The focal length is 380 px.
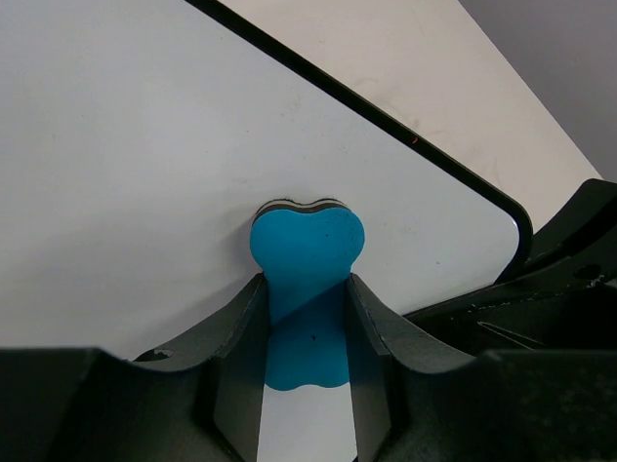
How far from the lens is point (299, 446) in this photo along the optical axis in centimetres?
17.1

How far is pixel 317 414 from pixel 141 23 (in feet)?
0.54

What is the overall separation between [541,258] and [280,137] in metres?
0.12

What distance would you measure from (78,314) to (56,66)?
0.09 m

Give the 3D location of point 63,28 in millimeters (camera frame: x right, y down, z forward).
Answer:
(-79, -65, 124)

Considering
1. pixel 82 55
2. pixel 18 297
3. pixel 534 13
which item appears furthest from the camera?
pixel 534 13

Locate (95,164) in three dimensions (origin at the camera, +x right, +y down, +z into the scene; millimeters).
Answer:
(-76, -24, 136)

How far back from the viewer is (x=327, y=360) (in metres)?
0.14

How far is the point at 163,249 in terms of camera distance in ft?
0.48

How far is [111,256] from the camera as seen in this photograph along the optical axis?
0.14 metres

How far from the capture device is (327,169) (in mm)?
140

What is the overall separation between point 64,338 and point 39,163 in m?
0.07

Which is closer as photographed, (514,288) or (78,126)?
(78,126)

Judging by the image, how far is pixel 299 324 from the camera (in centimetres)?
14.1

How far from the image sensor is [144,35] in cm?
12.6

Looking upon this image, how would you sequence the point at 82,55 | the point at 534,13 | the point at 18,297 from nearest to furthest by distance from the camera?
the point at 82,55 < the point at 18,297 < the point at 534,13

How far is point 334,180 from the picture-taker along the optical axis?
0.14m

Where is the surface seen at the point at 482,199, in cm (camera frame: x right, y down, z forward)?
(6.8, -1.2, 14.7)

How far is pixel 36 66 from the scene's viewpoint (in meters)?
0.13

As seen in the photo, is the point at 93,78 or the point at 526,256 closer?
the point at 93,78

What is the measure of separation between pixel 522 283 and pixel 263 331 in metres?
0.11

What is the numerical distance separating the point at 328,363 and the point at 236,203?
0.228ft

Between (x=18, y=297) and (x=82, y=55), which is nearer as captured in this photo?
(x=82, y=55)
